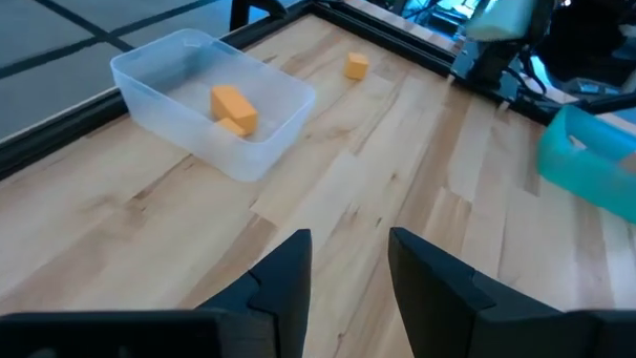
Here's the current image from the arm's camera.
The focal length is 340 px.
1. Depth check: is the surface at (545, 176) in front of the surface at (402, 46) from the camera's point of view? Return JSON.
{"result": true}
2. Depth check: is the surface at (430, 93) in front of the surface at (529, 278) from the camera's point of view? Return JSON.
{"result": false}
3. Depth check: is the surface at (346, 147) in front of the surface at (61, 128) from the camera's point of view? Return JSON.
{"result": false}
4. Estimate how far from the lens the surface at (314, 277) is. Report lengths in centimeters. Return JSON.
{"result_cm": 31.0}
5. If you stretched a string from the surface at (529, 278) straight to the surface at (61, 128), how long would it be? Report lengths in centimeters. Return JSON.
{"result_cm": 51.3}
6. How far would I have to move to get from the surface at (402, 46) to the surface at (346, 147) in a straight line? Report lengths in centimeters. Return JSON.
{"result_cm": 32.7}
